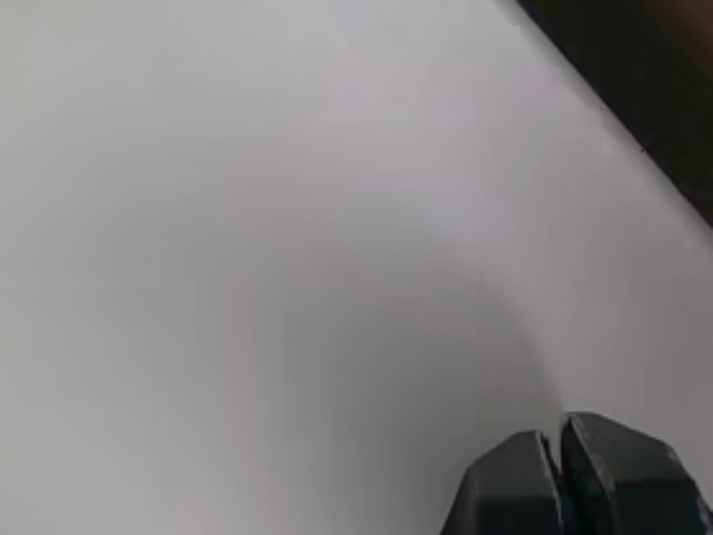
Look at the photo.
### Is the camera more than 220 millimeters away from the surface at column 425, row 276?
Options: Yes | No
No

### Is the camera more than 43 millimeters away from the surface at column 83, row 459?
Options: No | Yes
Yes

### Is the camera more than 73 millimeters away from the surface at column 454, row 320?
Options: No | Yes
Yes

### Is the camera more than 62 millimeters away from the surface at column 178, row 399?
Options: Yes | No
Yes

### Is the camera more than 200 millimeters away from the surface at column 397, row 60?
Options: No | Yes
No

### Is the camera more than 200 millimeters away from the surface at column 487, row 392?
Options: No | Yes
No

